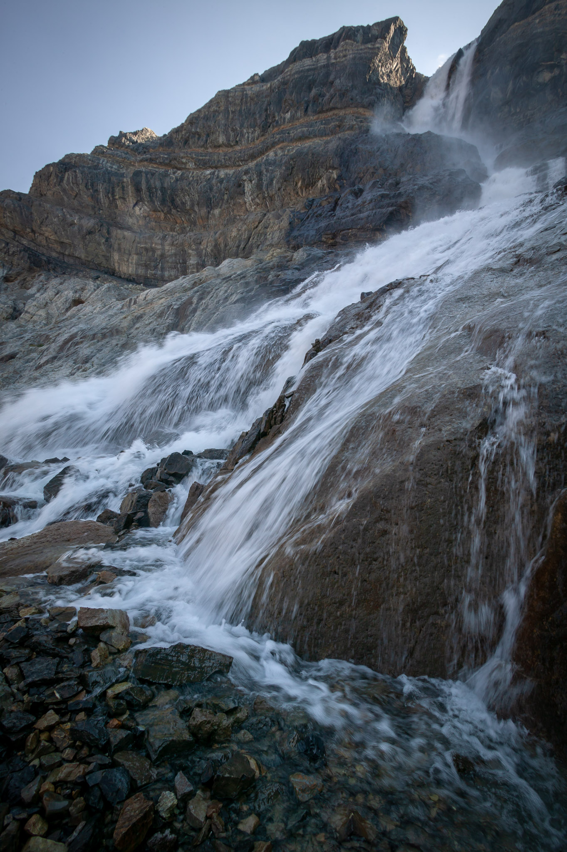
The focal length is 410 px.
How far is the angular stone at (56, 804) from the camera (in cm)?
163.4
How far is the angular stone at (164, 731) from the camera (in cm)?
205.9
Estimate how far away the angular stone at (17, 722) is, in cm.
198.5
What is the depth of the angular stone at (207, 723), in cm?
212.1
